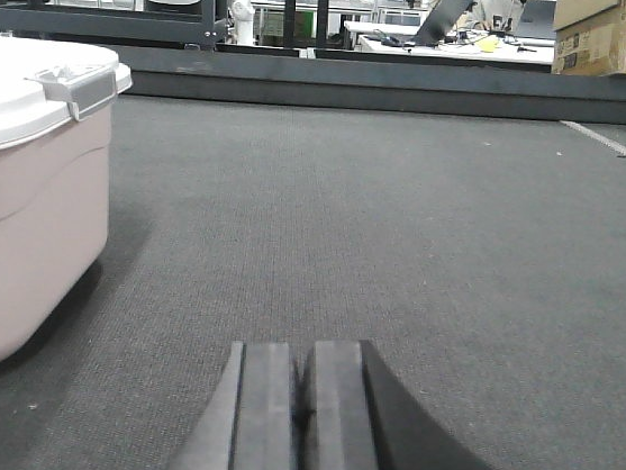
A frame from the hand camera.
The spot at pixel (477, 270) vs the spot at pixel (420, 187): is the first one nearer the camera? Answer yes or no.
Answer: yes
How far off is the spot at pixel (393, 253) from whoever took this picture in centimeters? Reply in plain English.
Answer: The estimated depth of the spot at pixel (393, 253) from the camera is 48.7 centimetres.
Find the distance between the spot at pixel (393, 253) and the spot at pixel (118, 289). (Unit: centimeters) Reply in plain English.
Answer: The spot at pixel (393, 253) and the spot at pixel (118, 289) sit about 22.8 centimetres from each other.
Which is closer to the camera if you compare the spot at pixel (404, 374) and the spot at pixel (168, 226)? Reply in plain English.
Answer: When the spot at pixel (404, 374) and the spot at pixel (168, 226) are compared by distance to the camera, the closer is the spot at pixel (404, 374).
From where the camera is, is the spot at pixel (118, 289) the more distant one compared to the spot at pixel (160, 416)? Answer yes or no.
Answer: yes
How far is the spot at pixel (404, 374) located from the spot at pixel (168, 226) in centimeters? Reply in plain English.
Answer: Going straight from the spot at pixel (404, 374) to the spot at pixel (168, 226) covers 25.9 centimetres.
In three-dimensional space, how far apart are the spot at pixel (160, 416) and the spot at pixel (420, 187) in centimeters? Reply in plain English.
Answer: Straight-line distance, the spot at pixel (160, 416) to the spot at pixel (420, 187): 43.9 centimetres.
